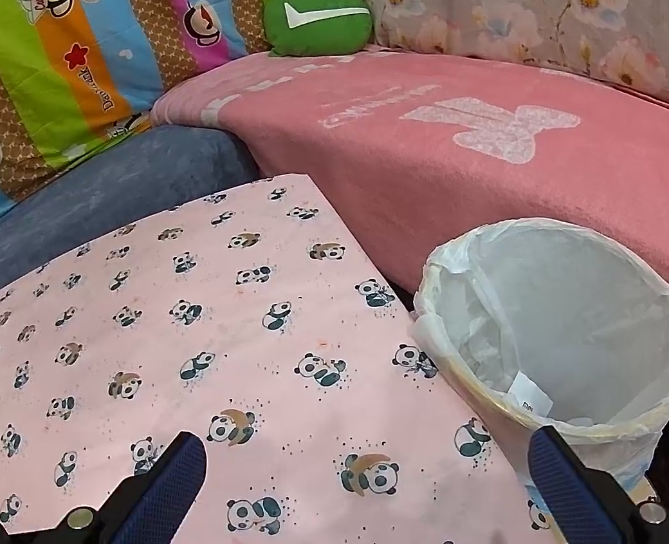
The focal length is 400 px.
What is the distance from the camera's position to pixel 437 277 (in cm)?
31.9

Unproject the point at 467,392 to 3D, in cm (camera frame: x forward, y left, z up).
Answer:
(23.9, -8.6, -7.7)

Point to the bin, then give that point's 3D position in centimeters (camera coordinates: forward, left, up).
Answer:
[558,341], at (41.1, -26.6, -7.7)

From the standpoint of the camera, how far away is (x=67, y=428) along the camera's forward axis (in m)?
0.261

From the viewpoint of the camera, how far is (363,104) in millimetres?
618

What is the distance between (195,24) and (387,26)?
1.905 feet

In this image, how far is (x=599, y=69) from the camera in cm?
71.9

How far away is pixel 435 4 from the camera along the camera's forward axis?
924mm

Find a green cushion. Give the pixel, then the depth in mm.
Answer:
[317, 19], 1069 mm

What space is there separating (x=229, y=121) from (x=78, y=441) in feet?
2.232

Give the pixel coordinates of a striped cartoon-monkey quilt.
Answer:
(5,58)

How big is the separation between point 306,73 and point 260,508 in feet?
3.027

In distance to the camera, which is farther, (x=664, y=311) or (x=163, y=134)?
(x=163, y=134)

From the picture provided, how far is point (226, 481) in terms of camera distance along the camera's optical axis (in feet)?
0.714

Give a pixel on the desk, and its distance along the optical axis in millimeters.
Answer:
(204,347), 312 millimeters

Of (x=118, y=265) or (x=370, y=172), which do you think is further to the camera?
(x=370, y=172)

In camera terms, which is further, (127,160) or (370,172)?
(127,160)

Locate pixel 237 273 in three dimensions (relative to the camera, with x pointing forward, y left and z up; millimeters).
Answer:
(382, 95, -1)

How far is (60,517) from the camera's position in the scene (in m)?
0.198

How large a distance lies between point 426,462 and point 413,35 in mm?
1205

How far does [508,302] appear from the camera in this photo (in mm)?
409
